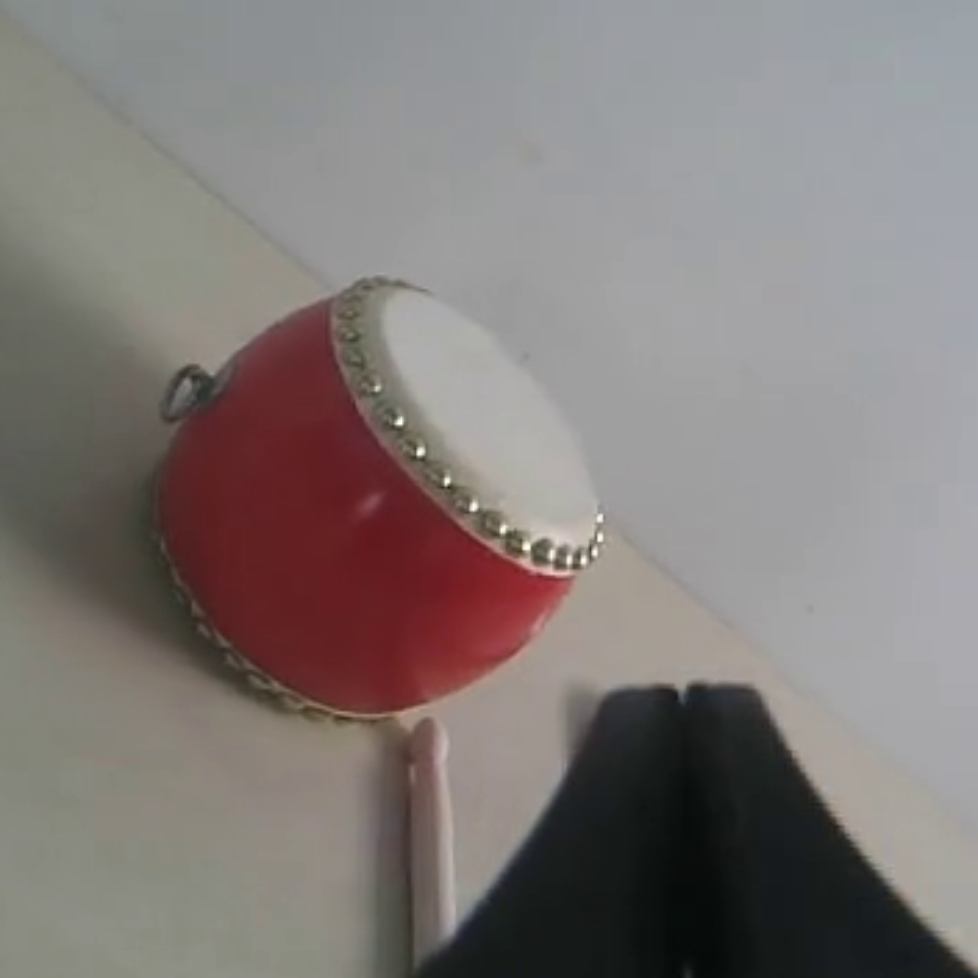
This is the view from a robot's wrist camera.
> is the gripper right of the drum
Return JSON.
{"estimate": true}
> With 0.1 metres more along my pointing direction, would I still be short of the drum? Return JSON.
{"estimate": true}
